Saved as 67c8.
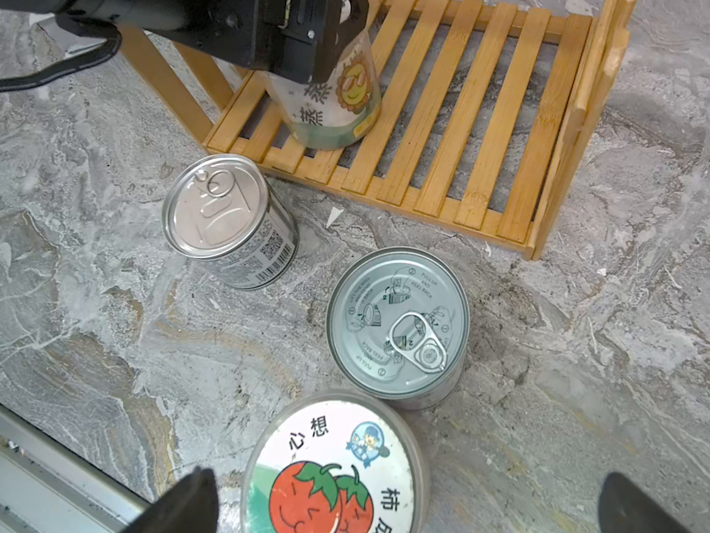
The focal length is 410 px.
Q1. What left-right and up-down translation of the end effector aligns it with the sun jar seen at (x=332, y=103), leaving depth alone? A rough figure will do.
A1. 0.05 meters left; 0.05 meters up

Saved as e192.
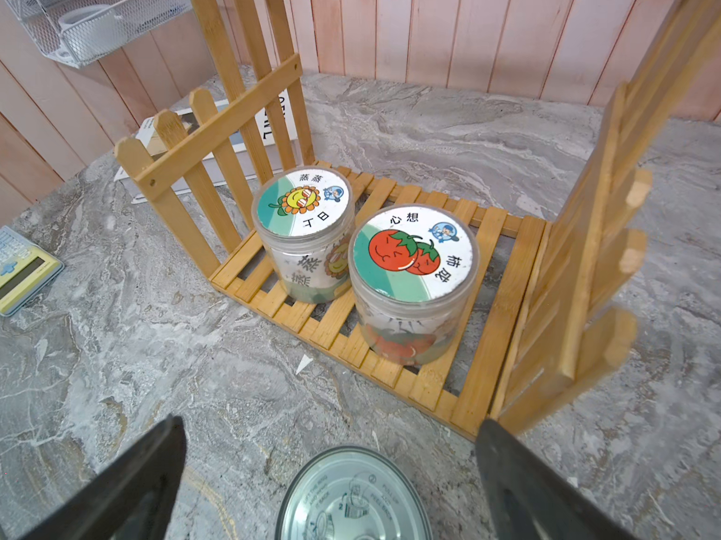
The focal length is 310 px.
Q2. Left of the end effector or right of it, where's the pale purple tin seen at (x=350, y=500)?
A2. right

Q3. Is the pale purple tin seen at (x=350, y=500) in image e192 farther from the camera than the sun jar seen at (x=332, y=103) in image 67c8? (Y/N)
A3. N

